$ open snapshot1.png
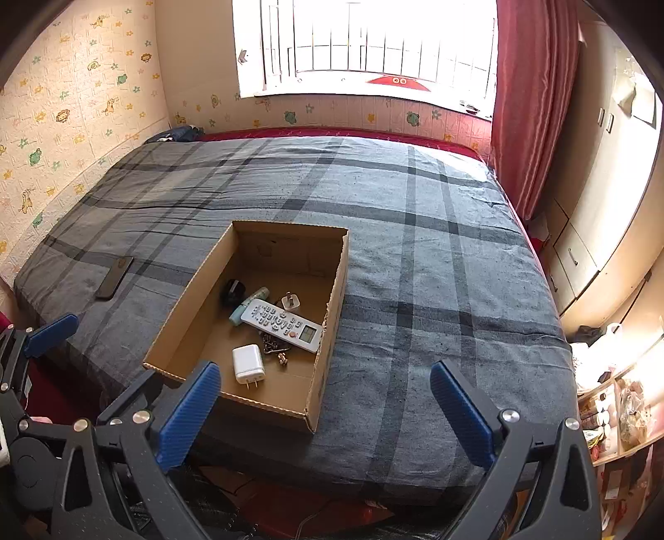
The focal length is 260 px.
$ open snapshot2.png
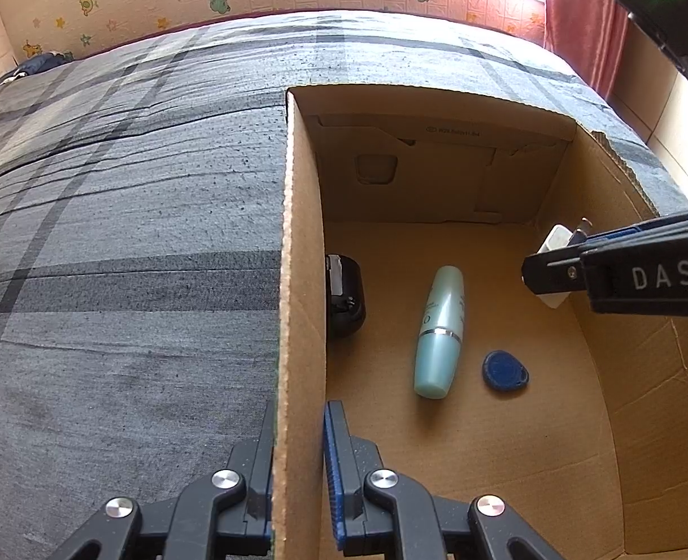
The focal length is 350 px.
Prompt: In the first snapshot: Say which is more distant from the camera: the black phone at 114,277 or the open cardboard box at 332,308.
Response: The black phone.

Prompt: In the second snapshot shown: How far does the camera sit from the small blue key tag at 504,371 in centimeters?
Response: Estimated at 19.7 cm.

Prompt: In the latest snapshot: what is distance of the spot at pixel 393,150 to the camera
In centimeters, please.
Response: 22.9 cm or so.

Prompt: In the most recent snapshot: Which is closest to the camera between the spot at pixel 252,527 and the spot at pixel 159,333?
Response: The spot at pixel 252,527, I think.

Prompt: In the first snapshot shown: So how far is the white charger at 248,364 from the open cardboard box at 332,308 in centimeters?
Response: I get 14.8 cm.

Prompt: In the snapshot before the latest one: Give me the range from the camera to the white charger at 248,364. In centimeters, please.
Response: Looks like 34.3 cm.

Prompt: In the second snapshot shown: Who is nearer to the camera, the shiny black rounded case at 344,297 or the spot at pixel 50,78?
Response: The shiny black rounded case at 344,297 is nearer the lens.

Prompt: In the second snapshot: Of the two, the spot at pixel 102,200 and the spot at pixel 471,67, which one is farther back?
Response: The spot at pixel 471,67 is further.

